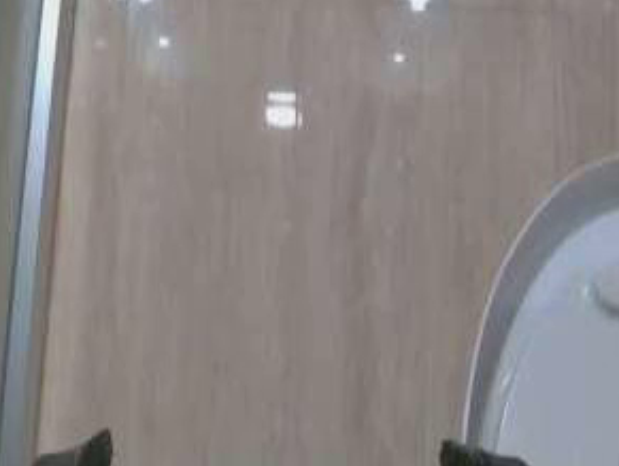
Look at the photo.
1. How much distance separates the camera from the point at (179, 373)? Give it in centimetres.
83.1 cm
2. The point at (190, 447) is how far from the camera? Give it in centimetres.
81.7 cm
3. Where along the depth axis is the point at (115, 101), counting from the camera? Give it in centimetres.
88.9 cm
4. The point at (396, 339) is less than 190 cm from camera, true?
Yes
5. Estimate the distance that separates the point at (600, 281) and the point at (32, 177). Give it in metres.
0.650 m
